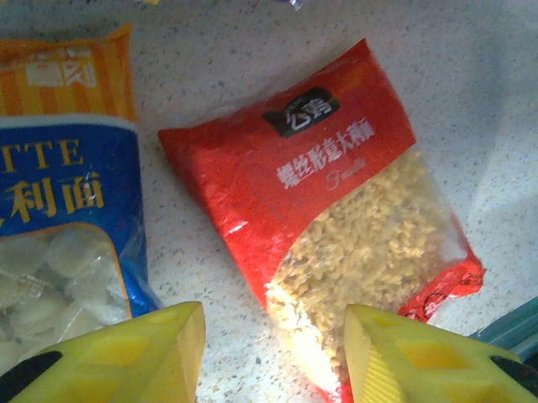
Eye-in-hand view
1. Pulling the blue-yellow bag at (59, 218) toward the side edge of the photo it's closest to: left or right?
Left.
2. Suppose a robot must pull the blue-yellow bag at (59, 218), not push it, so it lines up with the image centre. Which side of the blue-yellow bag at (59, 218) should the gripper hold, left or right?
Right.
